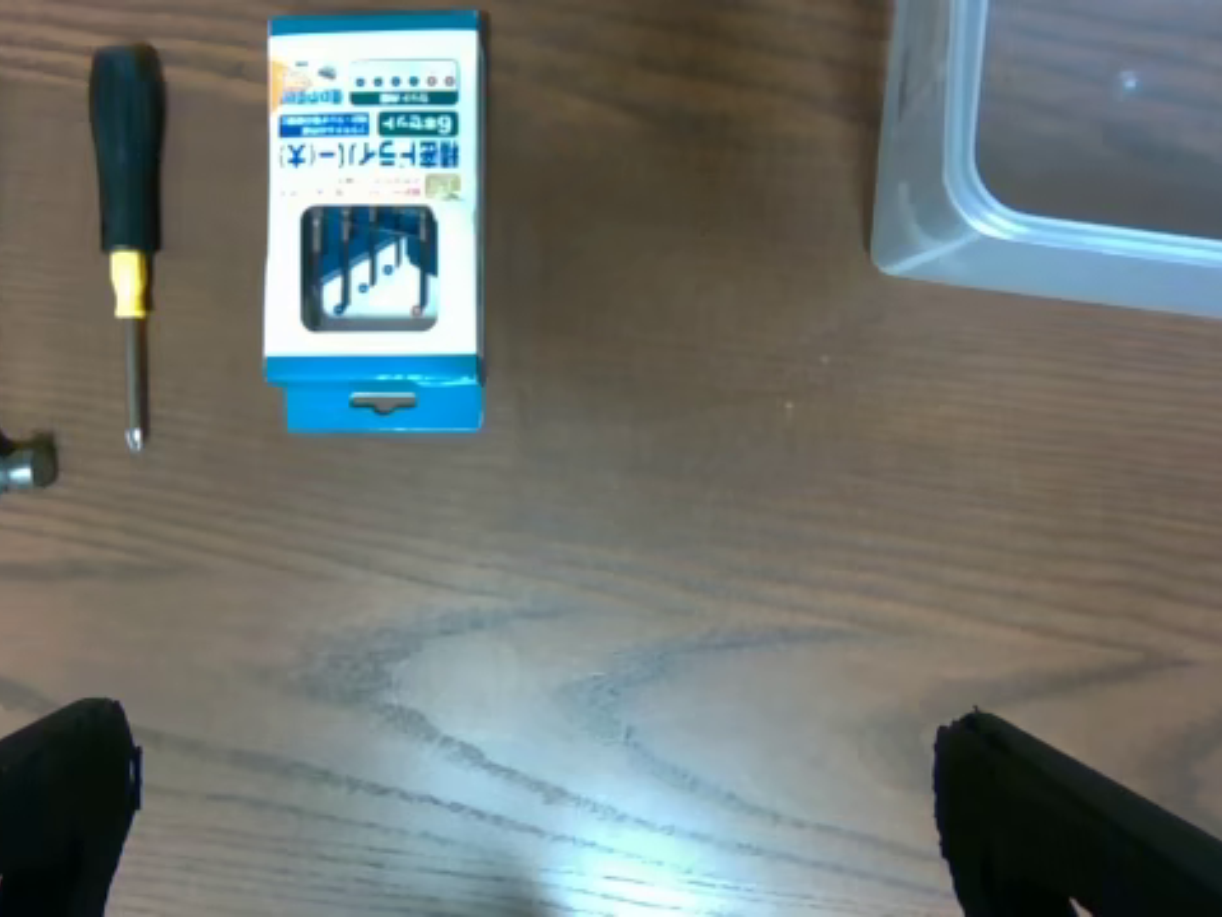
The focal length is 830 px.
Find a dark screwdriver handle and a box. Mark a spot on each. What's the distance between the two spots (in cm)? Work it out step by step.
Dark screwdriver handle: at (128, 75), depth: about 30.7 cm
Box: at (375, 75), depth: about 29.1 cm
Difference across the image: about 9.6 cm
Depth difference = 30.7 - 29.1 = 1.6 cm
Straight-line distance = sqrt(difference across the image^2 + depth difference^2) = sqrt(9.6^2 + 1.6^2) = 9.7 cm
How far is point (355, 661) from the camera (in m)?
0.31
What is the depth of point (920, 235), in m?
0.25
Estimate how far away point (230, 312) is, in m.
0.32
